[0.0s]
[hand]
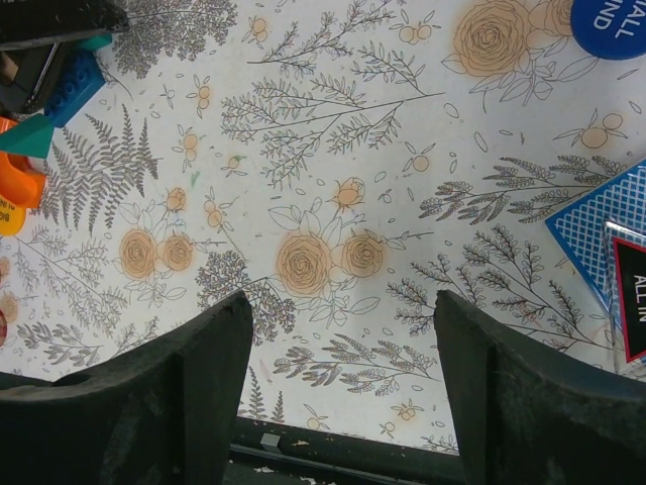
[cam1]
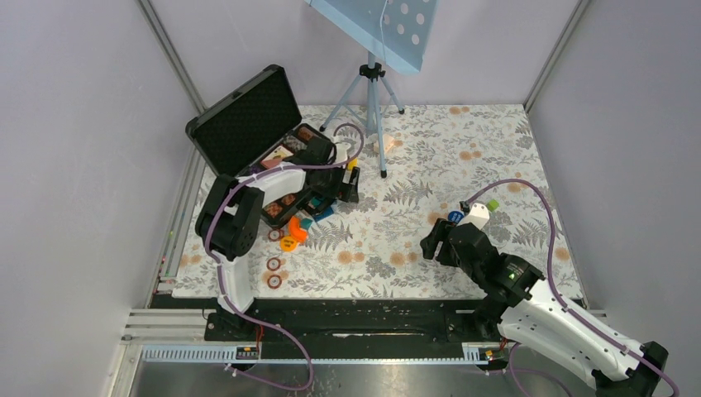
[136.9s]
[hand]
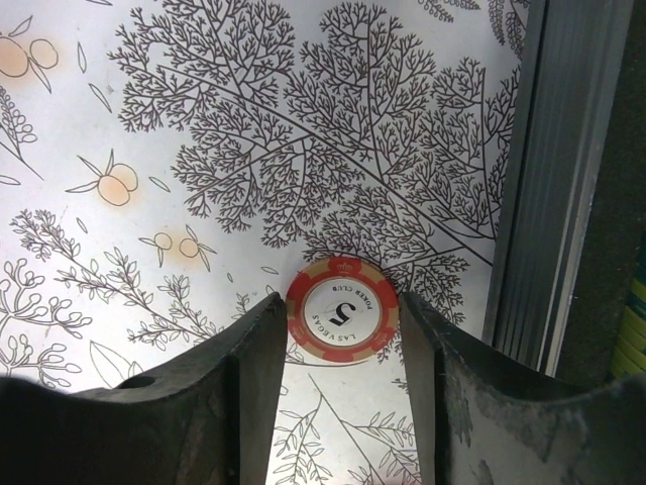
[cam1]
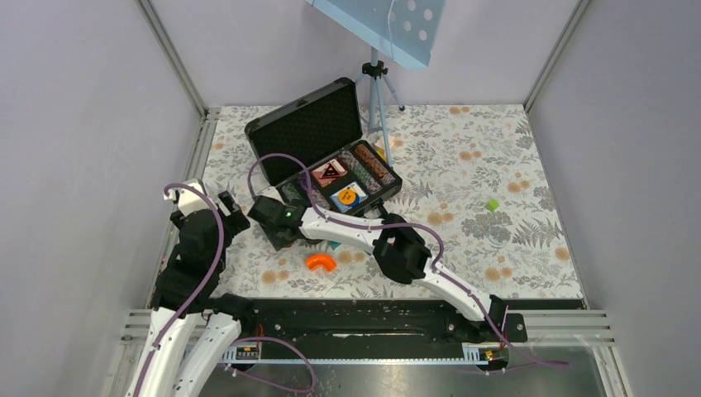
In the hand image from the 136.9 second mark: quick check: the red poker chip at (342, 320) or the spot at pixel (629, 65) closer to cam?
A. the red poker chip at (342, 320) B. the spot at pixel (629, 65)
B
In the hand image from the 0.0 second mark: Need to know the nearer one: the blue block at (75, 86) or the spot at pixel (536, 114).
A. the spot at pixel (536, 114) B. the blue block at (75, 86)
A
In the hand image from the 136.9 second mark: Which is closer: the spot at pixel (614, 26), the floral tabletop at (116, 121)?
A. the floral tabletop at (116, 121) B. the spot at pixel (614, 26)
B
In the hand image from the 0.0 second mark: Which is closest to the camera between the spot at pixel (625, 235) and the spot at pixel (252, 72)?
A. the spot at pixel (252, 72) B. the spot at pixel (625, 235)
B
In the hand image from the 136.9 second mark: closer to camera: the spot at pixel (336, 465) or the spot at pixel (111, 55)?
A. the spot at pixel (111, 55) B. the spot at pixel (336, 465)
A
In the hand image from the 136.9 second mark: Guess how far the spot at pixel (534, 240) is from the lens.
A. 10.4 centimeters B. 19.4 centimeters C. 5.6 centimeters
A
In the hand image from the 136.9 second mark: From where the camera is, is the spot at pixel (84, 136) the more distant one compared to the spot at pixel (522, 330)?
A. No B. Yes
B
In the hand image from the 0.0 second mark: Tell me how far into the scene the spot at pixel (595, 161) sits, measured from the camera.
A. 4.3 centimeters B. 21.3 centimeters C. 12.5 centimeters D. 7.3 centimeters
B
